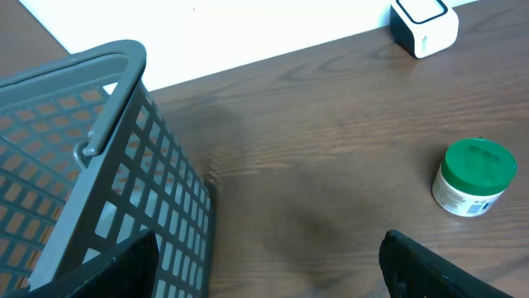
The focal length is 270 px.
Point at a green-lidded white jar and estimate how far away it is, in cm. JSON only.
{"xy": [476, 172], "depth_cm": 29.4}
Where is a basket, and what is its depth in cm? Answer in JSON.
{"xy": [140, 187], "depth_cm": 26.6}
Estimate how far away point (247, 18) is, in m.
0.63
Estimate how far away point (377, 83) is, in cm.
53.6
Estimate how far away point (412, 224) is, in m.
0.36
